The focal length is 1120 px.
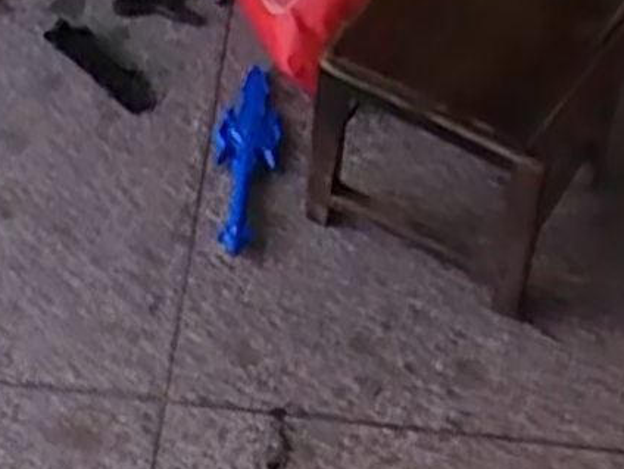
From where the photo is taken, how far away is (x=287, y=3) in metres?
1.673

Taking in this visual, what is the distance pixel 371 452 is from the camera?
4.624ft

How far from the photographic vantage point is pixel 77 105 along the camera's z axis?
5.607 ft

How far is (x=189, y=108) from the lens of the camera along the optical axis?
1.706 meters

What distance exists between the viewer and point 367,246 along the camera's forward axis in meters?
1.596

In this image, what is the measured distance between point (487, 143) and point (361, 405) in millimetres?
377

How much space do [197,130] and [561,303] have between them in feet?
1.902

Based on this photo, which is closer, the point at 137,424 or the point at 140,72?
the point at 137,424

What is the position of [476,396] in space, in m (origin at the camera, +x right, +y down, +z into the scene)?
(0.212, 0.211, 1.473)

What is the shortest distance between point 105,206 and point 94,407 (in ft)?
1.063

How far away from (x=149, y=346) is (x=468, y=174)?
1.723 feet

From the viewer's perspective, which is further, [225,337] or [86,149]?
[86,149]

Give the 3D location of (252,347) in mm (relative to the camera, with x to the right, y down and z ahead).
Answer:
(-78, 149, 1470)

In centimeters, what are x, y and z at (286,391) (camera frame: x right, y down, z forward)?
(-3.3, 20.3, 144.1)

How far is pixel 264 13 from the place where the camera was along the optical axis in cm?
172.8

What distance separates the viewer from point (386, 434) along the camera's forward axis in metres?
1.424

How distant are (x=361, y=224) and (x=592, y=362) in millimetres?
359

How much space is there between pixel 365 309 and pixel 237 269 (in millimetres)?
184

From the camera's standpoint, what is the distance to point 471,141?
51.45 inches

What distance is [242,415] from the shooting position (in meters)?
1.423

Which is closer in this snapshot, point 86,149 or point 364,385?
point 364,385
